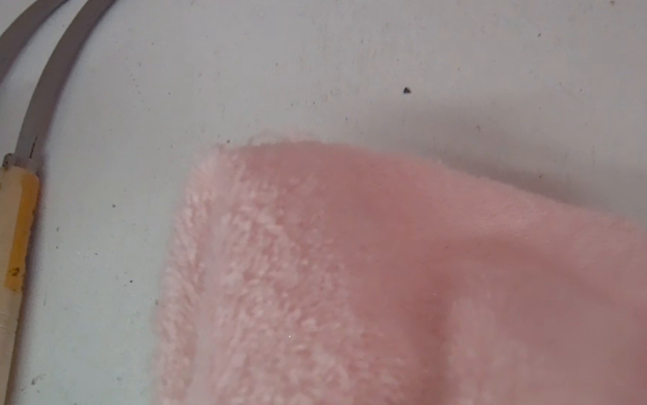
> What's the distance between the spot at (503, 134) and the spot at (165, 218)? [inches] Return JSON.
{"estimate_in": 6.7}
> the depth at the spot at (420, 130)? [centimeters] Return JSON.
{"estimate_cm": 23.7}
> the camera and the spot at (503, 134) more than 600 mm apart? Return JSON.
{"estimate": false}
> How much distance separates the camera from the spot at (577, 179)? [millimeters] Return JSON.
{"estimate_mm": 206}
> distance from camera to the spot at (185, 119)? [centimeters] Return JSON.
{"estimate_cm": 28.2}
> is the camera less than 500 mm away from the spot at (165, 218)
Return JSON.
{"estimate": true}
